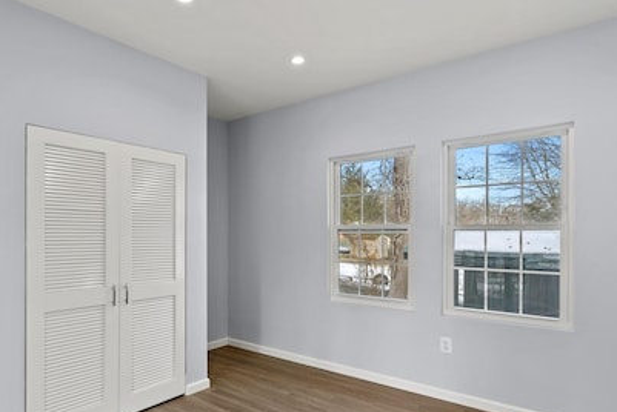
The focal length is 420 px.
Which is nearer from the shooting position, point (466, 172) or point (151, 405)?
point (151, 405)

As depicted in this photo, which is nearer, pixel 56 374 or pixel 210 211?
pixel 56 374

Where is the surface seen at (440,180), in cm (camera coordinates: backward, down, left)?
(-369, -20, -107)

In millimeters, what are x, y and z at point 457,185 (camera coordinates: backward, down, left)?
(-3681, -157, -1198)

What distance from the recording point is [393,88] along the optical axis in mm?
3974

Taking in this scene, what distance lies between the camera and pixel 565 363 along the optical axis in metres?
3.09

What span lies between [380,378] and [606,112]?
2.65 m

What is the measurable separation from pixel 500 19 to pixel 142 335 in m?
3.33

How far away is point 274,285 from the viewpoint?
4652mm

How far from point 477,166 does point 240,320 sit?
307 cm

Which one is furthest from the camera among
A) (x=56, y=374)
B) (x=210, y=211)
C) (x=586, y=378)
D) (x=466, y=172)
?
(x=210, y=211)

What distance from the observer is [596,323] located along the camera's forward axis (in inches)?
119

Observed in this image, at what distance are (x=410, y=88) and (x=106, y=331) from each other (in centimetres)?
317

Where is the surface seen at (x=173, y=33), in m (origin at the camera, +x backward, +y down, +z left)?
(-2.93, -1.21, 0.97)

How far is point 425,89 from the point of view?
12.4ft

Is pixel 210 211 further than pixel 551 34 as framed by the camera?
Yes

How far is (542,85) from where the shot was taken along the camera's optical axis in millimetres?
3293

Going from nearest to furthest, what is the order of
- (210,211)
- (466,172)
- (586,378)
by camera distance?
(586,378)
(466,172)
(210,211)

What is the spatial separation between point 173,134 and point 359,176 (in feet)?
6.07

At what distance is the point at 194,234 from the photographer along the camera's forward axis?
11.6ft

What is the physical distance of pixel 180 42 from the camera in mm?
3076

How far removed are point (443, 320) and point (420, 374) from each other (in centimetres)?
52

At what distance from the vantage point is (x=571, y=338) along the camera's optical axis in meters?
3.08
